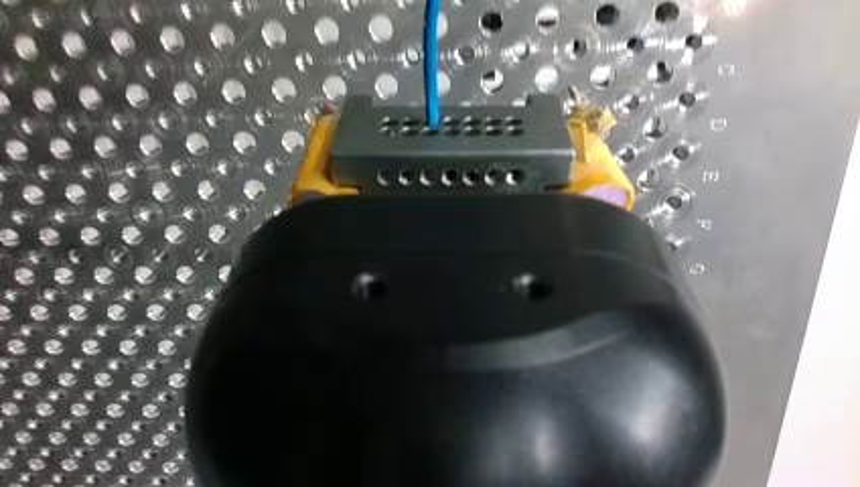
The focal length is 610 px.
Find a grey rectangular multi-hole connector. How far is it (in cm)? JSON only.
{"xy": [497, 149], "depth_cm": 11.7}
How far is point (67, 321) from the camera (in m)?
0.298
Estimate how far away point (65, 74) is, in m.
0.244
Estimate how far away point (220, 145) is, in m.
0.250
